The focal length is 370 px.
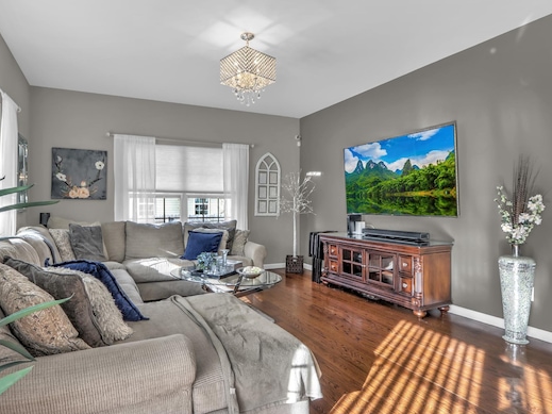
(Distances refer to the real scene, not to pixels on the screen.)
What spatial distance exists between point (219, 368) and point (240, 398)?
0.16 meters

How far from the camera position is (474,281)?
374 cm

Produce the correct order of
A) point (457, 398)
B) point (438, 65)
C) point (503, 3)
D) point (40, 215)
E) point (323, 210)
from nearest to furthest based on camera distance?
1. point (457, 398)
2. point (503, 3)
3. point (438, 65)
4. point (40, 215)
5. point (323, 210)

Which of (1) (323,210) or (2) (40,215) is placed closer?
(2) (40,215)

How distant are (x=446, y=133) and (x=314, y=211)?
275 centimetres

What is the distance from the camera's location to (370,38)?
3.49 meters

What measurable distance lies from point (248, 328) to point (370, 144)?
365 centimetres

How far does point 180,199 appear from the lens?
19.0 feet

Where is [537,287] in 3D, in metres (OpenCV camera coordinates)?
(2.24, 0.69, 3.21)

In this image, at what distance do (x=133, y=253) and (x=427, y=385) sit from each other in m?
3.67

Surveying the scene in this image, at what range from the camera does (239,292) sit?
3132 mm

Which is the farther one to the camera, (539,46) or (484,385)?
(539,46)

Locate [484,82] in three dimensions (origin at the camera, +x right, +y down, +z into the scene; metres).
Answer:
(2.04, -1.22, 3.63)

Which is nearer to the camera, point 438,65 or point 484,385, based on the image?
point 484,385

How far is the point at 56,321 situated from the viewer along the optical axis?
148cm

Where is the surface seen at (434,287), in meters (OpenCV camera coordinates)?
(1.63, 0.83, 3.85)

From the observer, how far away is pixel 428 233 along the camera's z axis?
403cm

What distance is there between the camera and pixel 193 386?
1562mm

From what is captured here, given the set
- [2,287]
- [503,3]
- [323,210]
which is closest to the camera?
[2,287]

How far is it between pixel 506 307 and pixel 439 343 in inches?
25.8

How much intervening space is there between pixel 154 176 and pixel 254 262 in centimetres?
205

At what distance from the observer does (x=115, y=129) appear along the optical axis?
209 inches

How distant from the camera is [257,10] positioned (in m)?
2.95
